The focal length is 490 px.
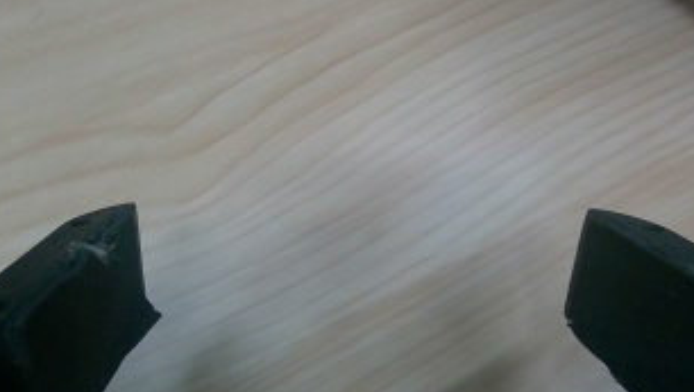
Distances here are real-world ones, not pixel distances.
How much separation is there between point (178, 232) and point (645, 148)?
131 mm

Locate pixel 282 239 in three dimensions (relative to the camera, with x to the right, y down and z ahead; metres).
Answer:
(-0.017, 0.011, 0.127)

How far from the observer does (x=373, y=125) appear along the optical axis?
0.481 ft

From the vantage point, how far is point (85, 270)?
0.069m

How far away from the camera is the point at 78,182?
13.3 cm

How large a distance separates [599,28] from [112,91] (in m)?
0.158

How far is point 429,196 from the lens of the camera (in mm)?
135

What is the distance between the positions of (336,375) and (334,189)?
49mm

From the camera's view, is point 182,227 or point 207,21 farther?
point 207,21

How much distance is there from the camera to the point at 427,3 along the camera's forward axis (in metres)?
0.173

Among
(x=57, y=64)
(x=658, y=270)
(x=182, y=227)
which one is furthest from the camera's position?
(x=57, y=64)

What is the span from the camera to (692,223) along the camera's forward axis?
13.2 cm

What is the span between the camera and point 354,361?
4.41 inches

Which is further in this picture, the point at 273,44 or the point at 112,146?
the point at 273,44

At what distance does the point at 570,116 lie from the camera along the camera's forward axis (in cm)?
15.0

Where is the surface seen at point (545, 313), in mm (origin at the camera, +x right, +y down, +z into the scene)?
(46, 28, 118)

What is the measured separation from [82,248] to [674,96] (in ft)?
0.539

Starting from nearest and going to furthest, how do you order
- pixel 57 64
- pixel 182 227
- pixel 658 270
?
1. pixel 658 270
2. pixel 182 227
3. pixel 57 64

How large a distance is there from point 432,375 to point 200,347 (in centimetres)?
5.4

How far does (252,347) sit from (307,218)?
0.036 m

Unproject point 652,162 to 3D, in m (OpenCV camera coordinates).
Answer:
(0.084, -0.009, 0.142)

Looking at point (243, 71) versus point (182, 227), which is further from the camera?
point (243, 71)

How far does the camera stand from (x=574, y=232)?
0.130 metres
